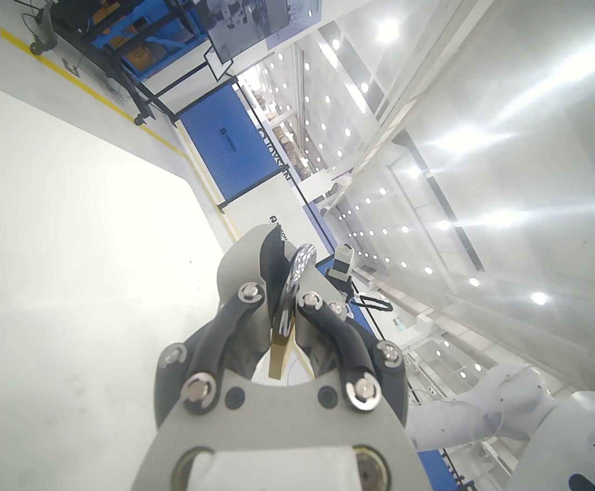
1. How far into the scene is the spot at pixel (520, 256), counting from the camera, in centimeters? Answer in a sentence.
The depth of the spot at pixel (520, 256) is 323.7 cm.
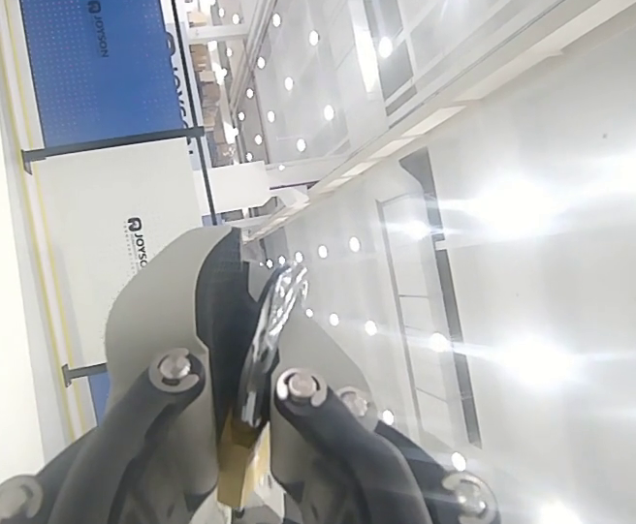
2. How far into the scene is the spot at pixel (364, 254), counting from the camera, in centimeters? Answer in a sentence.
The depth of the spot at pixel (364, 254) is 611.8 cm.
